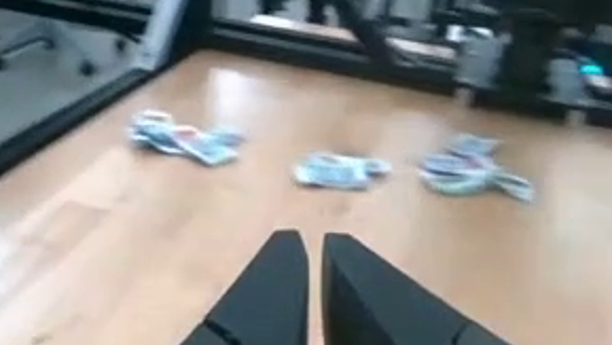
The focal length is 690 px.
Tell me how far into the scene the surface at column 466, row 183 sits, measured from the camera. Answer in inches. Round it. about 21 inches
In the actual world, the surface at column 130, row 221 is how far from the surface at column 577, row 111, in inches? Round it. about 17 inches
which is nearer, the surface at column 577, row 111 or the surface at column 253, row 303 the surface at column 253, row 303
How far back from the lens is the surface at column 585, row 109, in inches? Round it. about 27 inches
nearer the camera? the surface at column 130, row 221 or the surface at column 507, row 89 the surface at column 130, row 221
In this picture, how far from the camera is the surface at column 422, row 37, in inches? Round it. about 30 inches
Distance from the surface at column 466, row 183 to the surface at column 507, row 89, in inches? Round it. about 7 inches
